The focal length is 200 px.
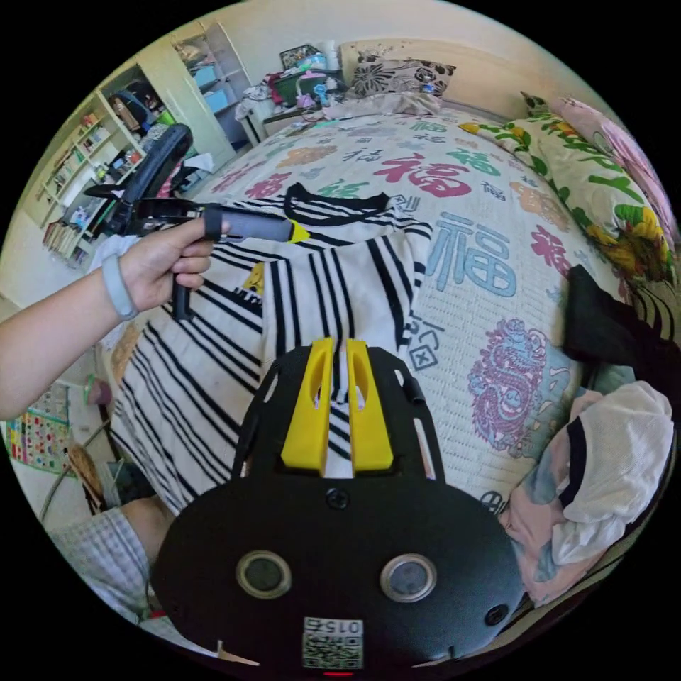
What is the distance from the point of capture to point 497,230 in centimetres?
23.4

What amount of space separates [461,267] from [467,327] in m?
0.09

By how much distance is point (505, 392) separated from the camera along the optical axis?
0.18 metres

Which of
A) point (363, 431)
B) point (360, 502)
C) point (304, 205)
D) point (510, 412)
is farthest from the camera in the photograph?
point (304, 205)

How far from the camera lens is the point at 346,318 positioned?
0.23 metres

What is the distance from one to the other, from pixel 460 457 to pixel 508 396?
8.7 cm

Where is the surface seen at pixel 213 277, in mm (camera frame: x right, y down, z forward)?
(-230, -124, 303)

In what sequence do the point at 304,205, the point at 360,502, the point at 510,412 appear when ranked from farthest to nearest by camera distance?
the point at 304,205 > the point at 510,412 > the point at 360,502

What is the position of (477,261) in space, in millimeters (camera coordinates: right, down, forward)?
(186, -118, 225)

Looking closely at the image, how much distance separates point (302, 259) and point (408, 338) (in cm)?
17.9

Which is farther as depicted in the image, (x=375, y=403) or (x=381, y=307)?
(x=381, y=307)

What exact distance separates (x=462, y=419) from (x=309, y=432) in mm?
182

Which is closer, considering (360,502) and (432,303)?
(360,502)

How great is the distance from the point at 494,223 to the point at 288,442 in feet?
1.33

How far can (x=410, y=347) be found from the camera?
211 millimetres

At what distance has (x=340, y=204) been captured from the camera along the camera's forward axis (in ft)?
0.97

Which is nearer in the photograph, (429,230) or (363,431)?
(363,431)

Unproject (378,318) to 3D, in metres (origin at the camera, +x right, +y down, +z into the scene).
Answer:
(0.040, -0.032, 0.217)

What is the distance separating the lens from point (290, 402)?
0.259 ft

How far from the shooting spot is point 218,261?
315 mm

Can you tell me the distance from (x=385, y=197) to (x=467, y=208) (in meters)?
0.14

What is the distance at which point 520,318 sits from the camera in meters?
0.20

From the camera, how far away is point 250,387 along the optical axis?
227 millimetres
